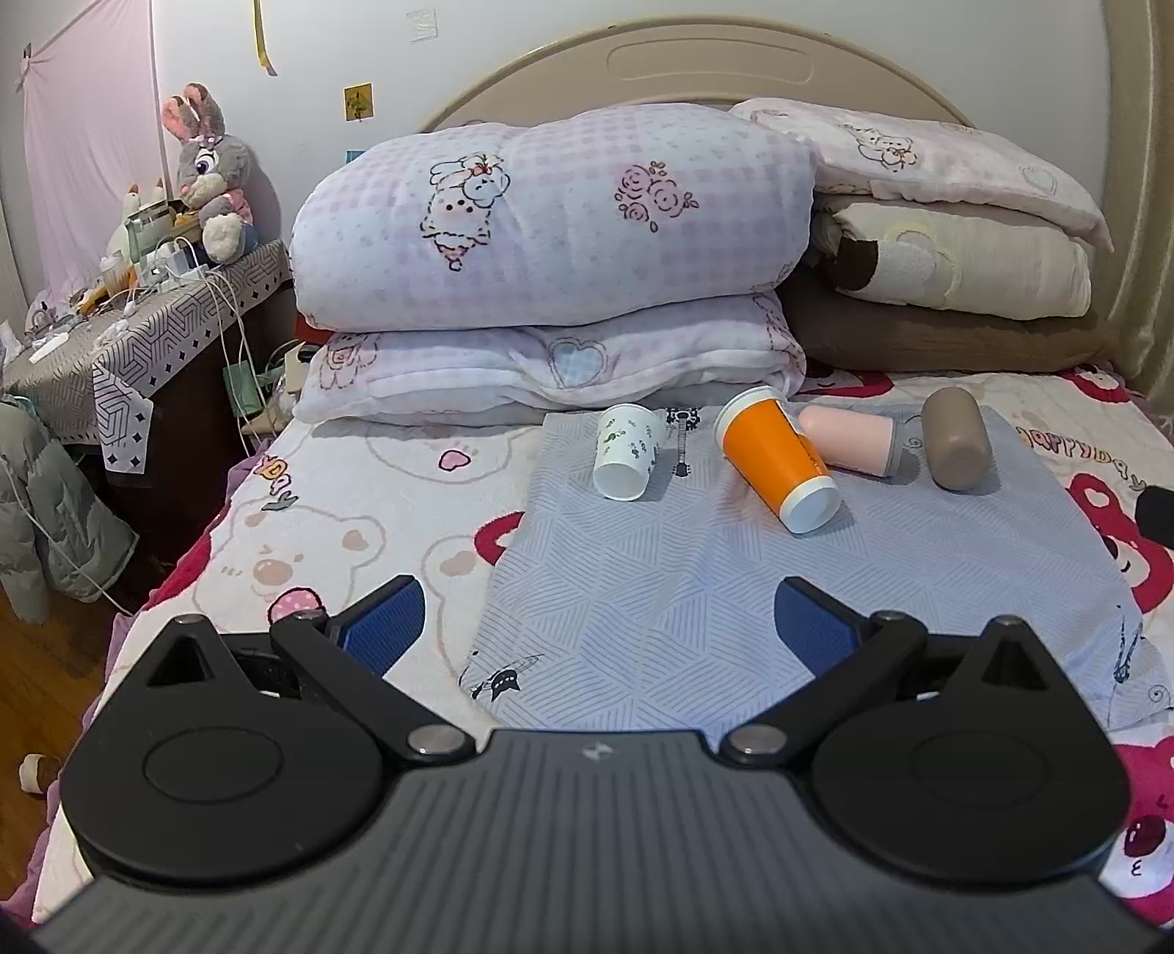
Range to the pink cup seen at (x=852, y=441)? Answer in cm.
Looks like 50.6cm.
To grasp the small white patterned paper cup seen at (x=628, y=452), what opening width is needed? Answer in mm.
Around 59mm across.
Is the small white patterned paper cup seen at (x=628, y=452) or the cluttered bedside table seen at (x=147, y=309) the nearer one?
The small white patterned paper cup, it seems.
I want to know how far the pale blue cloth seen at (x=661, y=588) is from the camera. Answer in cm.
I'd estimate 44.1cm.
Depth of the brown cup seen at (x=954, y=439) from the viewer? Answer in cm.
The depth is 46.6cm.
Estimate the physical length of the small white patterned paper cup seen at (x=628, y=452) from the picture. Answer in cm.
It measures roughly 9.9cm.
